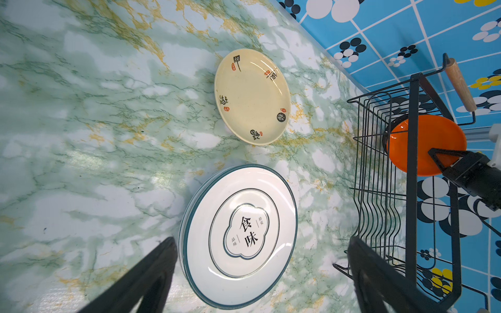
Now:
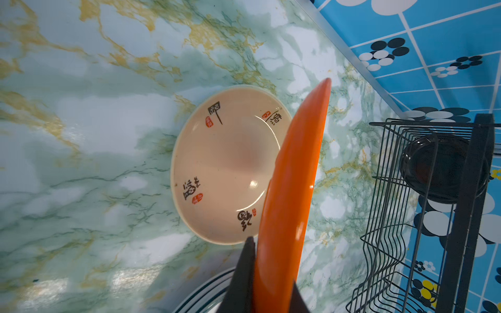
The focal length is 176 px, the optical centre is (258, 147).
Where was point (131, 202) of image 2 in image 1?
[189, 105]
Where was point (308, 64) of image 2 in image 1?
[293, 51]
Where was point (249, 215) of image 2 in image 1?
[257, 134]
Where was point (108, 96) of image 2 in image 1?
[184, 46]
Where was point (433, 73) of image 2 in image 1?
[389, 63]
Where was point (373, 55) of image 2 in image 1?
[343, 54]
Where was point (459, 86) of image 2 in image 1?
[413, 73]
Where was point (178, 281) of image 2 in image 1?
[212, 168]
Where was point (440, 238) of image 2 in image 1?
[439, 222]
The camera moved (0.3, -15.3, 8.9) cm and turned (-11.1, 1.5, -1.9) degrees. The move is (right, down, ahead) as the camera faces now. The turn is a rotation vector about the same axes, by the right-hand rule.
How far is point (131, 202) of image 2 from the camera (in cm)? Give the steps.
Match in image 1: (189, 105)
Lens distortion: small
Corrected for the turn = (189, 105) rotated by (11.1, -1.5, 1.9) degrees = (181, 63)
Parallax in y = 63 - 202 = -139 px
Pixels from centre = 63 - 147 = -84 px
Depth = (focal length * move down - pixels from centre * move ahead) / parallax = (176 * (-15.3) - (-84) * 8.9) / (-139) = (-2692.8 - (-747.6)) / (-139) = -1945.2 / (-139) = 14.0 cm
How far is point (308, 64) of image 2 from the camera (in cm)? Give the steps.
Match in image 1: (293, 51)
Lens distortion: small, but non-square pixels can throw off triangulation
Depth by eye ≈ 25.2 cm
